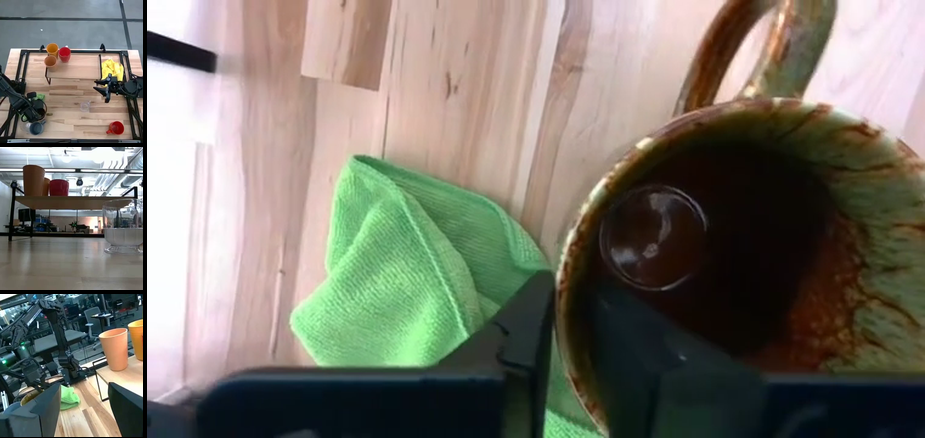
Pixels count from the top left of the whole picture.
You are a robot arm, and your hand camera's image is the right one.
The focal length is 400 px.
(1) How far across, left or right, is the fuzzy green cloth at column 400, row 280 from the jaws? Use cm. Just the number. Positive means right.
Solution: -7.5
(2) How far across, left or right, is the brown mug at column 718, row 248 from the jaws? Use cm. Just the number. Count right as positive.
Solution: +6.0
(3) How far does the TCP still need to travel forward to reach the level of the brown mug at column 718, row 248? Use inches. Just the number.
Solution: 1.7
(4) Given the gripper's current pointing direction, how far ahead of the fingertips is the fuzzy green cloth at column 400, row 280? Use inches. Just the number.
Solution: 2.6
